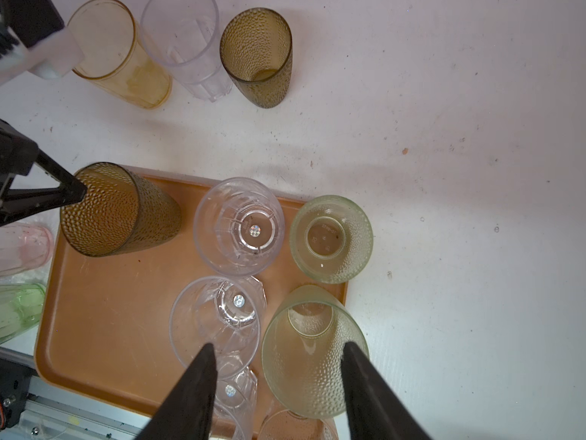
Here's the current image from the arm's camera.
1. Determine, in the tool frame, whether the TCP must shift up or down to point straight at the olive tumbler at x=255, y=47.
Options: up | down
up
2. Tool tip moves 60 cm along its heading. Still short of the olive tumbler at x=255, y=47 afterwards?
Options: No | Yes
No
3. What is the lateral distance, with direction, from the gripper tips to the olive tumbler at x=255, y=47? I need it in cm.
1.8 cm to the left
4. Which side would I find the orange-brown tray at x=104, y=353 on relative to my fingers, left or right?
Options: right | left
left
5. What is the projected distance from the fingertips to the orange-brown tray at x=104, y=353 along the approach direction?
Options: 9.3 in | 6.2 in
6.2 in
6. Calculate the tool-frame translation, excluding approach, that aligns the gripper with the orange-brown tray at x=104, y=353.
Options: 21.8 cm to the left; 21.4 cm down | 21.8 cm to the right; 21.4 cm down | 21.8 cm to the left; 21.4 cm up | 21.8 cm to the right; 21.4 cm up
21.8 cm to the left; 21.4 cm down
